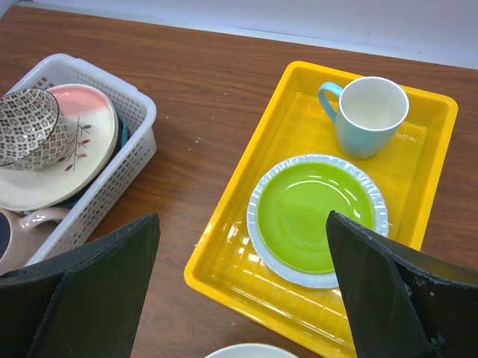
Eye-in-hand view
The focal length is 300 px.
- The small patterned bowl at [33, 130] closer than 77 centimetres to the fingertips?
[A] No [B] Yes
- B
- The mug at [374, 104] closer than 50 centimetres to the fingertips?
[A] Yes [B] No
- A
